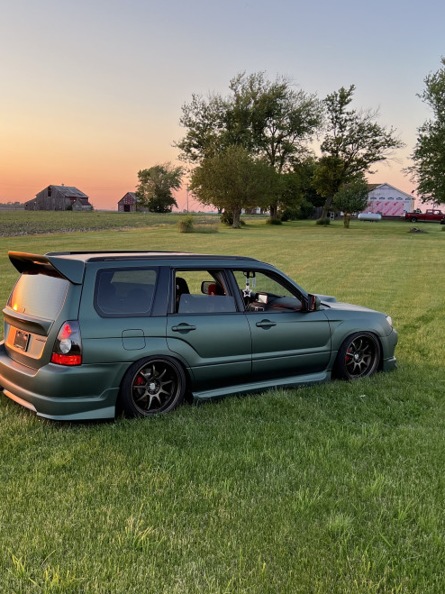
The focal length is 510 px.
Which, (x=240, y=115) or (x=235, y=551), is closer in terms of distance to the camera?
(x=235, y=551)

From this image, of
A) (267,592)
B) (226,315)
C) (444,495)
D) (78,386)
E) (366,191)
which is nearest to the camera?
(267,592)

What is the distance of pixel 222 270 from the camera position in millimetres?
5713

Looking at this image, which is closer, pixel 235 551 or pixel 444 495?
pixel 235 551

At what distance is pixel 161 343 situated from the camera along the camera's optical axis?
194 inches

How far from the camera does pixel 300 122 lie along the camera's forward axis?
220 ft

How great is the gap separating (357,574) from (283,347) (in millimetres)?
3136

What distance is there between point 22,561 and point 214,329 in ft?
9.67

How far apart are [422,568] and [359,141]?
227 feet

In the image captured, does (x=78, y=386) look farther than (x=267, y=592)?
Yes

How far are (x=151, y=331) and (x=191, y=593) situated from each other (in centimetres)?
263

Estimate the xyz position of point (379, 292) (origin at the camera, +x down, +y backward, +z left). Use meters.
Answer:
(-0.12, -14.05, -4.24)

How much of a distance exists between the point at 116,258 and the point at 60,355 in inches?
44.0

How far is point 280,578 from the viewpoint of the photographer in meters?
2.77

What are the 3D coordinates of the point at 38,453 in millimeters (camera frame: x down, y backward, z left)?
(1286, -4118, 1515)

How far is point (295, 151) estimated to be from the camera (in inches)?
2693

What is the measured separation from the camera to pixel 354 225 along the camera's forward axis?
68.6 meters

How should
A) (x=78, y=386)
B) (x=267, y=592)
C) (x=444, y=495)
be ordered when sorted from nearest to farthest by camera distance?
(x=267, y=592) < (x=444, y=495) < (x=78, y=386)

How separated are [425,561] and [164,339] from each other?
113 inches

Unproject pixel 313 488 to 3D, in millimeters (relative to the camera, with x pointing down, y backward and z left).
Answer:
(1383, -3719, -658)

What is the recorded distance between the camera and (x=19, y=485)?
11.8 feet

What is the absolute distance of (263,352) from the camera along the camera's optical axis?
5.66 meters

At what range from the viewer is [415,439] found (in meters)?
4.68
